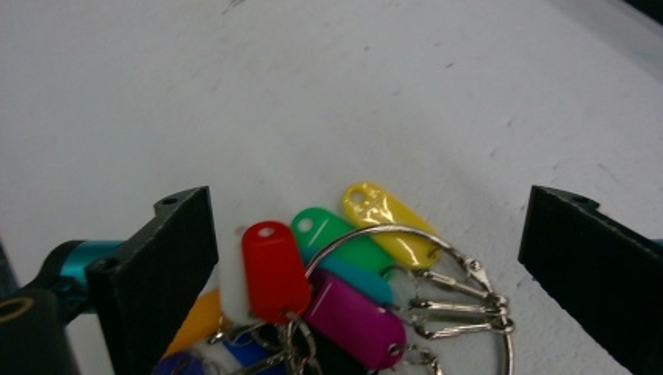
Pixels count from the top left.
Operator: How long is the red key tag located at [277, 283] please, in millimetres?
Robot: Approximately 38 millimetres
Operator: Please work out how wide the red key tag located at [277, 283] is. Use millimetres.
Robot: Approximately 22 millimetres
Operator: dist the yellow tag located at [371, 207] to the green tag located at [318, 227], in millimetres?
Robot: Approximately 24 millimetres
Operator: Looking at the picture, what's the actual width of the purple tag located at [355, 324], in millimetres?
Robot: Approximately 19 millimetres
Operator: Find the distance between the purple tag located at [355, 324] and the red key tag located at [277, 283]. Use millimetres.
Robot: Approximately 31 millimetres
